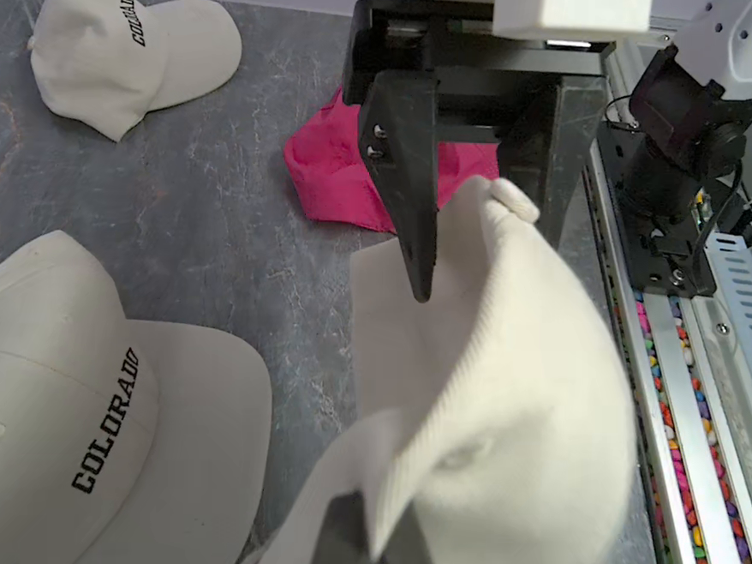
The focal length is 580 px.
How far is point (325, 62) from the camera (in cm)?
66.4
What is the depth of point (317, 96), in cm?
62.5
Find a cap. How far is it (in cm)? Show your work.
Pixel: (122, 58)
Edges: (31, 37), (220, 85)
Span in pixels = sqrt((220 - 31)^2 + (85 - 37)^2) = 195 px
True span: about 19.6 cm
Depth = focal length * true span / span in pixels = 580 * 19.6 / 195 = 58.3 cm
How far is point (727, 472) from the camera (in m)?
0.40
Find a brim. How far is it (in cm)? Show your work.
Pixel: (197, 29)
Edges: (165, 54), (240, 54)
Span in pixels = 240 - 165 = 75 px
True span: about 7.9 cm
Depth = focal length * true span / span in pixels = 580 * 7.9 / 75 = 61.1 cm
